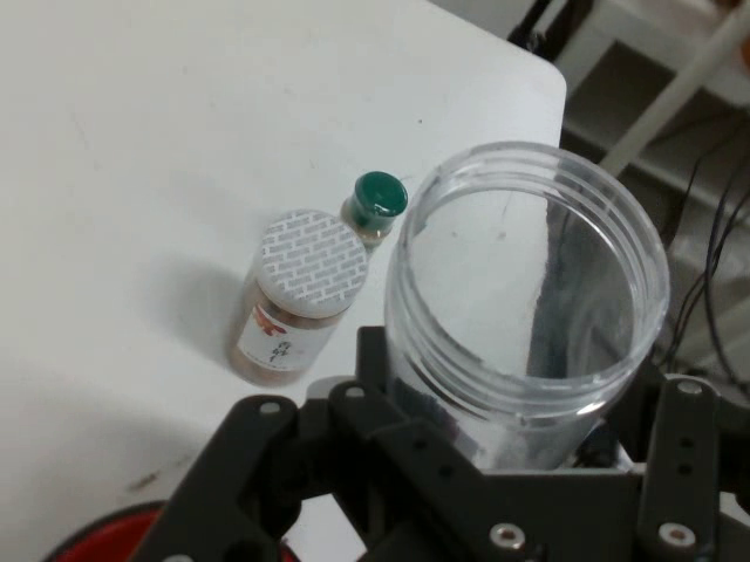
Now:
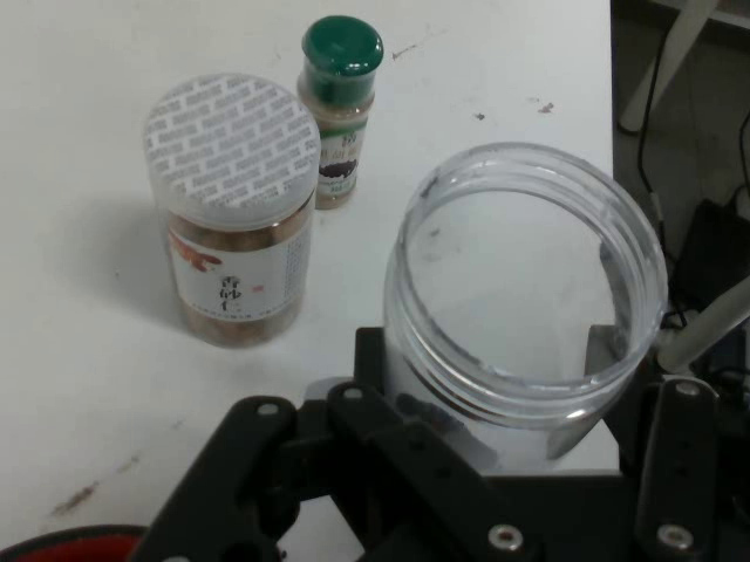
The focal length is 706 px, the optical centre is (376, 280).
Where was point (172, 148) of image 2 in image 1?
[277, 257]
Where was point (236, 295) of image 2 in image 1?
[284, 354]
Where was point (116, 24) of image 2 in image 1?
[194, 119]
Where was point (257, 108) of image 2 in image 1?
[330, 237]
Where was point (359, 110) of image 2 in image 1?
[381, 235]
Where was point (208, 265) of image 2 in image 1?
[275, 332]
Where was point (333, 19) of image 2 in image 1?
[377, 174]
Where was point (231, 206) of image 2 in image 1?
[311, 303]
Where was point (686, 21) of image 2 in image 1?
[610, 162]
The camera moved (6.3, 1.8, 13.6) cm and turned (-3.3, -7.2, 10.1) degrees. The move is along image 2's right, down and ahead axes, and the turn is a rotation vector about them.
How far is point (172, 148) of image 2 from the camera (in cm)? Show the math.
Match in image 1: (277, 257)
Lens distortion: small
With the camera's turn undone = (277, 257) rotated by (3.3, 7.2, -10.1) degrees = (360, 227)
Shift in x = 360 - 172 = 188 px
Pixels from centre = 360 - 376 = -16 px
Depth = (focal length * move right - pixels from centre * move ahead) / shift = (706 * 6.3 - (-16) * 13.6) / 188 = (4447.8 - (-217.6)) / 188 = 4665.4 / 188 = 24.8 cm
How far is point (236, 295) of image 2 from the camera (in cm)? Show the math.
Match in image 1: (284, 354)
Lens distortion: small
With the camera's turn undone = (284, 354) rotated by (3.3, 7.2, -10.1) degrees = (384, 320)
Shift in x = 384 - 236 = 148 px
Pixels from centre = 384 - 376 = 8 px
Depth = (focal length * move right - pixels from centre * move ahead) / shift = (706 * 6.3 - 8 * 13.6) / 148 = (4447.8 - 108.8) / 148 = 4339 / 148 = 29.3 cm
